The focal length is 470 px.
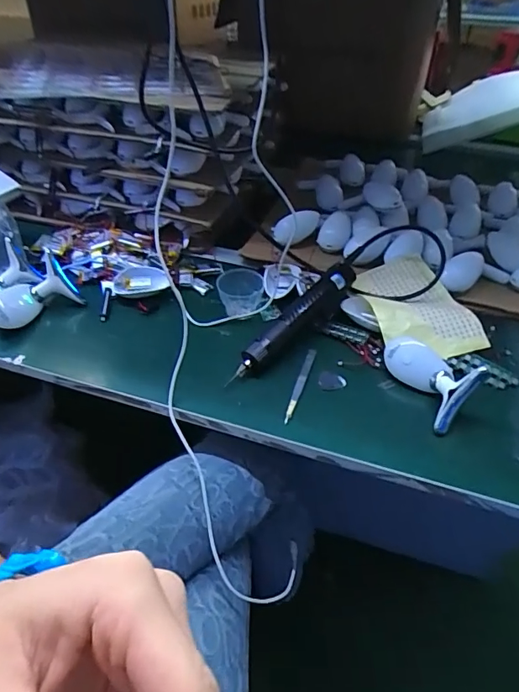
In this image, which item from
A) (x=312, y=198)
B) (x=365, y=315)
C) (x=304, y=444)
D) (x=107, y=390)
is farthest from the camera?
(x=312, y=198)

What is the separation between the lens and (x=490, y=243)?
0.735 meters

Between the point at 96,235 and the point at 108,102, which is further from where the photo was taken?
the point at 96,235

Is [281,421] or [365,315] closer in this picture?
[281,421]

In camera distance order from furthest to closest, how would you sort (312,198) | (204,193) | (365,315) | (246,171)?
(312,198) > (246,171) > (204,193) > (365,315)

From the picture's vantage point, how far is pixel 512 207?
833 mm

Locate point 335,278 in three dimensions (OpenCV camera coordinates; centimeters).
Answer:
(9.8, -8.7, 60.5)

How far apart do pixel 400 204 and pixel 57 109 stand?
544 mm

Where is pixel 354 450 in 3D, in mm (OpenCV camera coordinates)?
(100, 109, 489)

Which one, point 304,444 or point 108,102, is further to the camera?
point 108,102

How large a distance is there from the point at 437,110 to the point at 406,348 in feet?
3.074

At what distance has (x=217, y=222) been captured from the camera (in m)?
0.760

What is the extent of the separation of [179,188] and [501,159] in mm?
821

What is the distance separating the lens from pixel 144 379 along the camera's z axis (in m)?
0.560

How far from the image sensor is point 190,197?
28.45 inches

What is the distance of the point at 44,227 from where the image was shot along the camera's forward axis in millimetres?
798

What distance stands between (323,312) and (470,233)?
0.364 meters

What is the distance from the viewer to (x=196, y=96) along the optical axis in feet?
2.008

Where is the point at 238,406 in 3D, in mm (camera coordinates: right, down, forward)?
(-25, 70, 536)

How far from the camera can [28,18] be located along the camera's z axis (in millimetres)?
1290

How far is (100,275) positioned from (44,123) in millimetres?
261

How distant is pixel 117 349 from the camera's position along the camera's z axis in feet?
2.012

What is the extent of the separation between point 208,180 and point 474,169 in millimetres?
748
